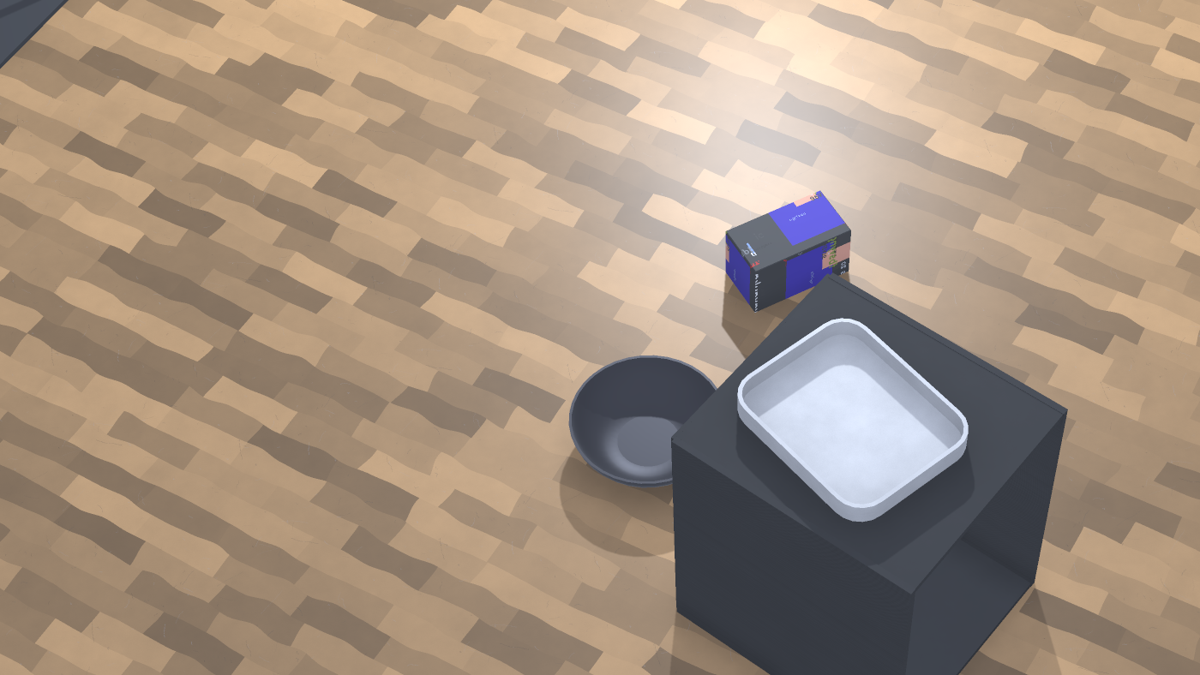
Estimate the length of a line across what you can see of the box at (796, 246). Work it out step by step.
Real size ≈ 14.4 cm
Endpoints: (729, 276), (846, 225)
Size in the image = √((846 − 729)² + (276 − 225)²) = 128 px
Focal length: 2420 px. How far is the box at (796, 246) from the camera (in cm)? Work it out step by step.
Depth = focal length × real size ÷ size in the image = 2420 × 14.4 ÷ 128 = 272.2 cm
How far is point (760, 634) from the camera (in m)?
2.40
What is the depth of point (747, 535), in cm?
227.9
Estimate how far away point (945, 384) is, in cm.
228.2
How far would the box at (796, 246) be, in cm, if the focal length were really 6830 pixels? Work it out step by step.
Depth = focal length × real size ÷ size in the image = 6830 × 14.4 ÷ 128 = 768.4 cm
